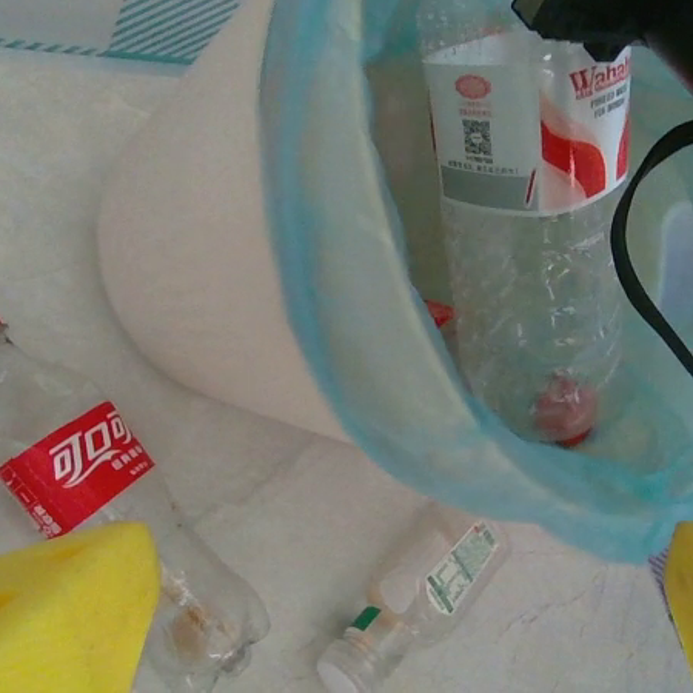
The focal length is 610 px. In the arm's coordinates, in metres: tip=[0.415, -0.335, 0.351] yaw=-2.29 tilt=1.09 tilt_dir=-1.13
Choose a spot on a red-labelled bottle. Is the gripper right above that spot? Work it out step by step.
Red-labelled bottle: at (51, 438)
Where the gripper would land: (44, 624)
Offset right in the picture ≈ -0.026 m
Offset up in the picture ≈ 0.082 m
Picture right, in the arm's axes = (cos(yaw), sin(yaw)) = (cos(-2.29), sin(-2.29)) = (-0.659, -0.752)
Picture up, in the arm's axes = (-sin(yaw), cos(yaw)) = (0.752, -0.659)
Move = offset right × picture right + offset up × picture up = -0.026 × (-0.659, -0.752) + 0.082 × (0.752, -0.659) = (0.079, -0.034) m
New position = tip + move = (0.415, -0.335) + (0.079, -0.034) = (0.494, -0.369) m
Length of the move = √(0.079² + (-0.034)²) = 0.086 m
Lined up (within 0.02 m)? 0.086 ≥ 0.02, so no
